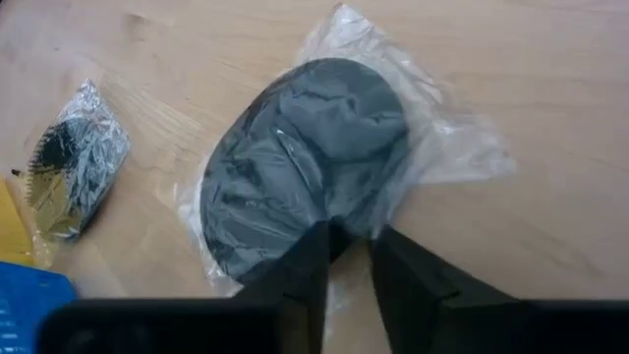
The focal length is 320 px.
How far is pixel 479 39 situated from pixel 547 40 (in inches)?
0.83

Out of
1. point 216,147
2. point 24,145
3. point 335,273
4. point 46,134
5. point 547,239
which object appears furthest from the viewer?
point 24,145

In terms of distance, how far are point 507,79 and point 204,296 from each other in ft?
0.475

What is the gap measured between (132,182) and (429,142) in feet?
0.548

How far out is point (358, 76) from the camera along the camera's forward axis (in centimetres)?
11.9

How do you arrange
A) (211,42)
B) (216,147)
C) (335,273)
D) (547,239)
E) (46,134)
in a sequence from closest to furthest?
(547,239) < (335,273) < (216,147) < (211,42) < (46,134)

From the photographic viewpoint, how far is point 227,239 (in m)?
0.126

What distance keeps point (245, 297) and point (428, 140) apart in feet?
0.278

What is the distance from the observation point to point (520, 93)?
0.340 feet

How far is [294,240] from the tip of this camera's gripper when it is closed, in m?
0.019

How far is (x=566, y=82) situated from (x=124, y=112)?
237 millimetres

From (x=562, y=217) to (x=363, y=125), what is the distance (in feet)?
0.214

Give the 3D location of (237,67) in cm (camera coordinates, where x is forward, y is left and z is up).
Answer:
(17.3, 4.3, 6.1)

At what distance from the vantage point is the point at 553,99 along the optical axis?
99 mm

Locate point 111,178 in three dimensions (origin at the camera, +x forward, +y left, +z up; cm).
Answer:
(19.0, 12.3, 0.0)

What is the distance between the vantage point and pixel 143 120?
19.9 cm

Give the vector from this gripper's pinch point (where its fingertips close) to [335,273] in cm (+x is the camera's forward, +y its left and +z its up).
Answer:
(0.5, 0.4, -1.5)

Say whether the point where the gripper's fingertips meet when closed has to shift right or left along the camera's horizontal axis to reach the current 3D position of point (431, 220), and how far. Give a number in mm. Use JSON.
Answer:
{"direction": "right", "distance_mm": 28}

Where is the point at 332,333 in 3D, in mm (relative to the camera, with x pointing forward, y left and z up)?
(109, -6, -53)

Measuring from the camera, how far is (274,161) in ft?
0.404

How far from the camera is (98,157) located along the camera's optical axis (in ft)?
0.645

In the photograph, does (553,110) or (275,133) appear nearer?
(553,110)

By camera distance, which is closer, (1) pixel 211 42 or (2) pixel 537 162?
(2) pixel 537 162

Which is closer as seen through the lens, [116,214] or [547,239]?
[547,239]

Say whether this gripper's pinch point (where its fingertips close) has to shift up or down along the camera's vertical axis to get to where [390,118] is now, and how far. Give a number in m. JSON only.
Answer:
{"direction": "up", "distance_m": 0.039}

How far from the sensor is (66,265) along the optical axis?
193mm

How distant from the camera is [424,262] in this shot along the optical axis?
0.073m
